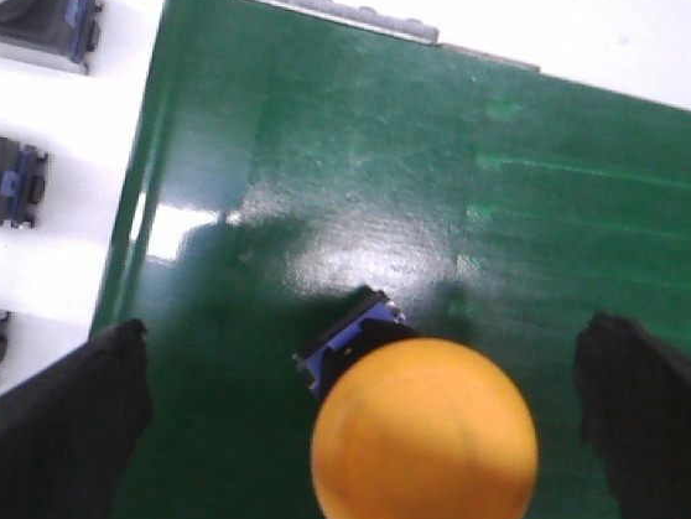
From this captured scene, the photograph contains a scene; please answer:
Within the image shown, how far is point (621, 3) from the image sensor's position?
0.251 metres

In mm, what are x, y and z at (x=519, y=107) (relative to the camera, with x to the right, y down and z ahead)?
(52, -45, 177)

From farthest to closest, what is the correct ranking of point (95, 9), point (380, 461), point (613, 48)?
1. point (613, 48)
2. point (95, 9)
3. point (380, 461)

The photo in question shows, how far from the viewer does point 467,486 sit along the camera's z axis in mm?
100

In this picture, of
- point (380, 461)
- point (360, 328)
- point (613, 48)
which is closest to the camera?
point (380, 461)

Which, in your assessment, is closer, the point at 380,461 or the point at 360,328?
the point at 380,461

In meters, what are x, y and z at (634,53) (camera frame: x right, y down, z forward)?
(0.123, -0.088, 0.252)

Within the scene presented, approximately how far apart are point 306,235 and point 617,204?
0.308 feet

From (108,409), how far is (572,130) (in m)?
0.148

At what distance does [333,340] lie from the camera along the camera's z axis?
6.33 inches

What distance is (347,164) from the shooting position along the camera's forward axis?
0.172m

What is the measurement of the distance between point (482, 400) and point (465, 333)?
7.6 cm

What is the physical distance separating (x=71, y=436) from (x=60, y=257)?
171 millimetres

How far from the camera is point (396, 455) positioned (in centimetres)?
10.0

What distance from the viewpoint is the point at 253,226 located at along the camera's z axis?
0.170 metres

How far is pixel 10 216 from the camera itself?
21.0 centimetres

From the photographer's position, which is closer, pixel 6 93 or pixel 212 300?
pixel 212 300

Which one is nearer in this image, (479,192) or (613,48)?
(479,192)

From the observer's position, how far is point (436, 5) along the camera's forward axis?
9.60 inches

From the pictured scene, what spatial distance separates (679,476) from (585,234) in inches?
4.39

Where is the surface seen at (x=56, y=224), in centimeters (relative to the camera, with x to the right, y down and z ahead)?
(-10.8, -1.3, 23.2)

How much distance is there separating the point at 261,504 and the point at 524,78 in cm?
14.2

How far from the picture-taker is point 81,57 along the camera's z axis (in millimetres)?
218
